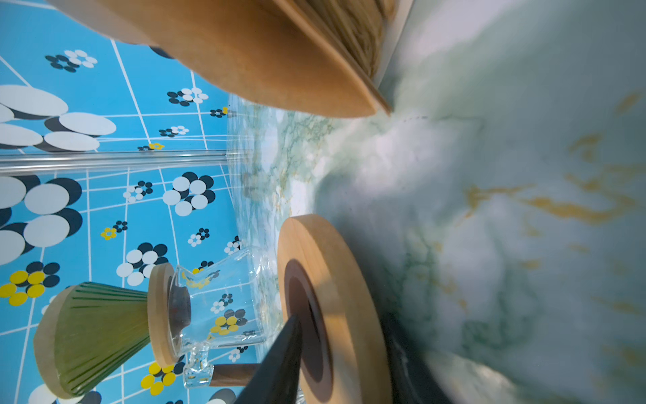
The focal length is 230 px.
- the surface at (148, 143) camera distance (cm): 66.7
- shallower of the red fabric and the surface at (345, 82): Not in view.
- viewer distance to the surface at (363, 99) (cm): 7.2
